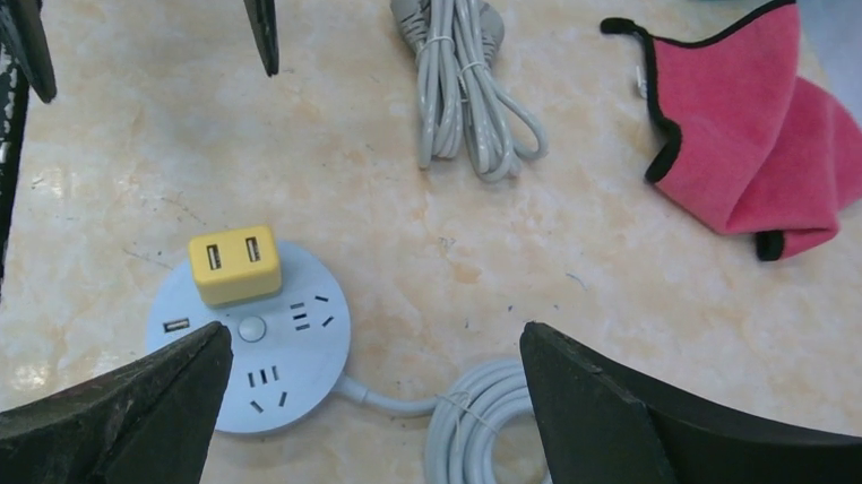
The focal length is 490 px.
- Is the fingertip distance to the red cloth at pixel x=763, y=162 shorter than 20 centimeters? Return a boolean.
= False
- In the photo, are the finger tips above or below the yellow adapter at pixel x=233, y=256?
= Below
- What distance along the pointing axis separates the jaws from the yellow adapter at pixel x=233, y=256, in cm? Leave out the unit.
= 7.1
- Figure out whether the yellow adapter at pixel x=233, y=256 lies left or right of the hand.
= left
